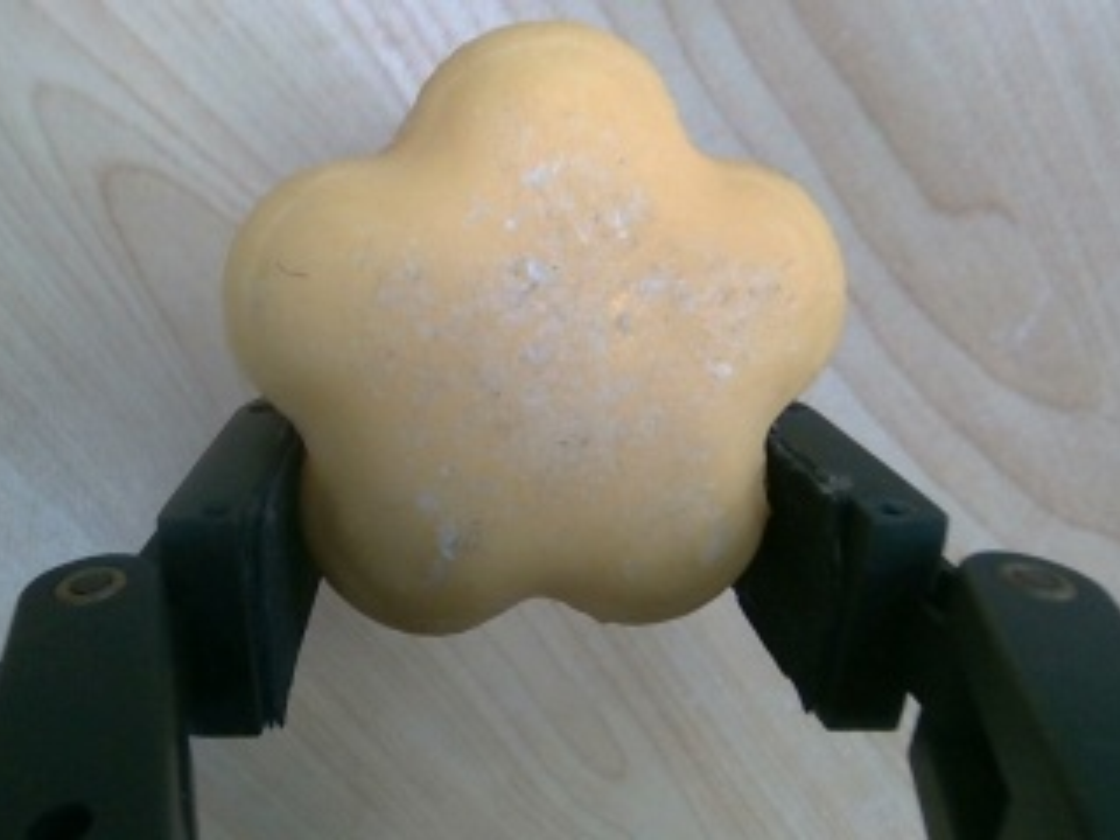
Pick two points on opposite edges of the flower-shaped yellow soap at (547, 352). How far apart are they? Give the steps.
True size ≈ 5.9 cm
Edges: (308, 534), (779, 177)
Size in pixels = √((779 − 308)² + (534 − 177)²) = 591 px
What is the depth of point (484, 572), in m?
0.075
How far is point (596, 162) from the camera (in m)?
0.064
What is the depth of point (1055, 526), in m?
0.163
